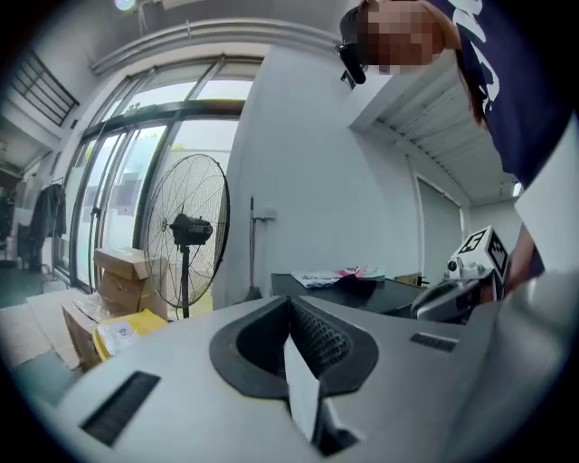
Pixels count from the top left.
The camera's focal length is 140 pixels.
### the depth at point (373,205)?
The depth is 1.3 m.

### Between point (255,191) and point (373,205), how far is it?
About 1.2 m.

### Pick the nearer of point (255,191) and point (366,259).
The nearer one is point (255,191).

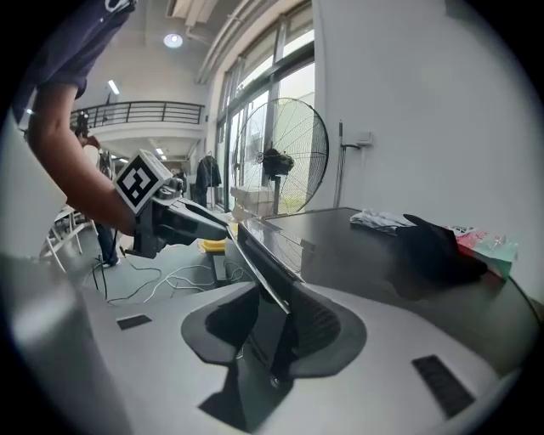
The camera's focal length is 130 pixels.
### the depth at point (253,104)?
The depth is 1.9 m.

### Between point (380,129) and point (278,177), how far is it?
About 0.7 m.

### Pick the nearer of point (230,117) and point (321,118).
The nearer one is point (321,118).

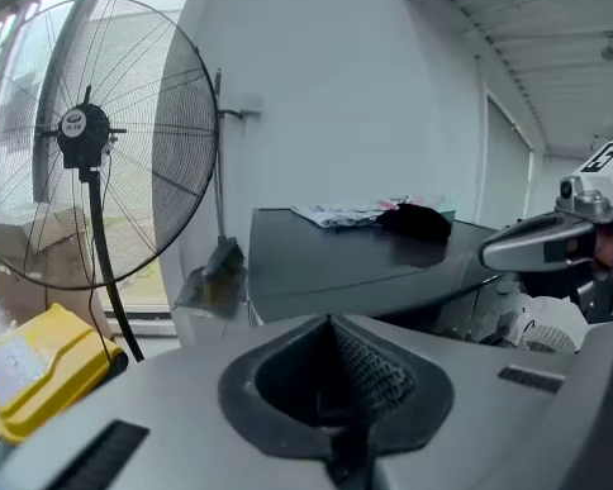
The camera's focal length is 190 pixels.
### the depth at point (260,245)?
The depth is 0.3 m.

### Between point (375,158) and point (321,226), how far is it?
About 0.8 m.

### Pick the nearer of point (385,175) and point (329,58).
The nearer one is point (329,58).

